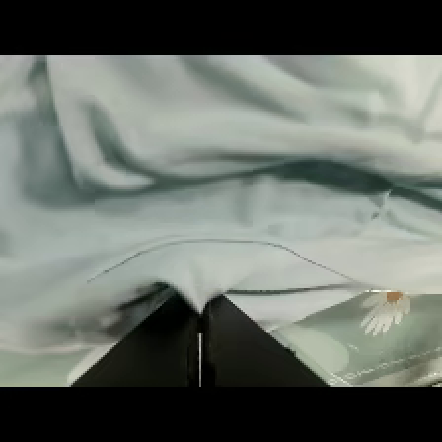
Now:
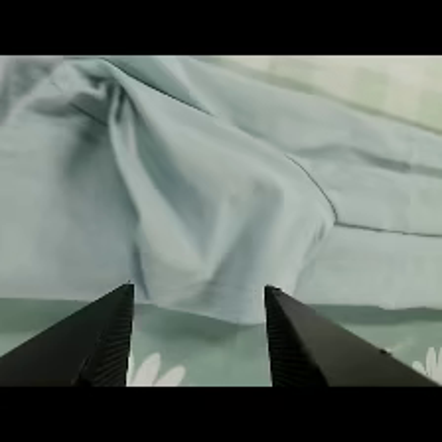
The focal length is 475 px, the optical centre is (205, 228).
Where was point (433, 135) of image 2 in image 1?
out of view
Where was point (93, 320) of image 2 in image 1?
on the gripper
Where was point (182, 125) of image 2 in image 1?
out of view
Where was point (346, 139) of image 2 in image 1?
out of view
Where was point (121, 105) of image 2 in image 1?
out of view
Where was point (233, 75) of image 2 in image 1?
out of view
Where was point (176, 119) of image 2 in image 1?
out of view
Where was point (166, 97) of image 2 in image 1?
out of view
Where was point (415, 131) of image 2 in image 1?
out of view
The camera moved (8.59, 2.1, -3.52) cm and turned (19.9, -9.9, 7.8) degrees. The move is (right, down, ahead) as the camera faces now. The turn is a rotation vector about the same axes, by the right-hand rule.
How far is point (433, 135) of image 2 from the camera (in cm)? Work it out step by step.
In image 1: out of view, so can't triangulate
Depth ~ 42.5 cm
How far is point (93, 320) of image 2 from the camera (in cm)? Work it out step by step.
In image 1: it moves with the camera, so can't triangulate
Depth ~ 9.1 cm
